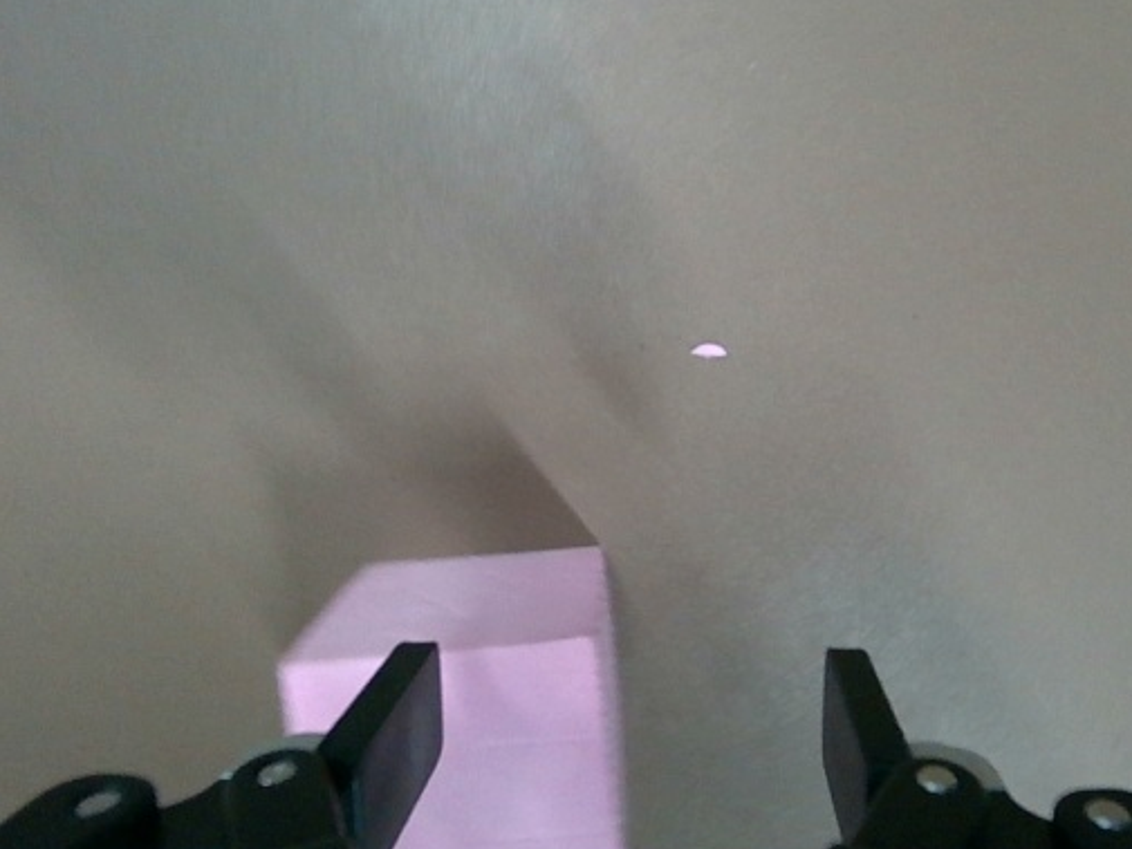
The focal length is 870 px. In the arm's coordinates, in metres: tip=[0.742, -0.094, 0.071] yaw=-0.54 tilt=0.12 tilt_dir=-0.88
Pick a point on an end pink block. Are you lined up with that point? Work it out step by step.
End pink block: pixel (516, 825)
Going straight down, the gripper lands at: (619, 574)
Gap right in the picture ≈ -0.025 m
Gap up in the picture ≈ -0.032 m
Picture right, in the arm's axes = (cos(yaw), sin(yaw)) = (cos(-0.54), sin(-0.54)) = (0.858, -0.514)
Picture up, in the arm's axes = (-sin(yaw), cos(yaw)) = (0.514, 0.858)
Move = gap right * picture right + gap up * picture up = -0.025 * (0.858, -0.514) + (-0.032) * (0.514, 0.858) = (-0.038, -0.015) m
New position = tip + move = (0.742, -0.094) + (-0.038, -0.015) = (0.704, -0.109) m
Length of the move = sqrt((-0.038)^2 + (-0.015)^2) = 0.041 m
Lined up (within 0.02 m)? 0.041 >= 0.02, so no
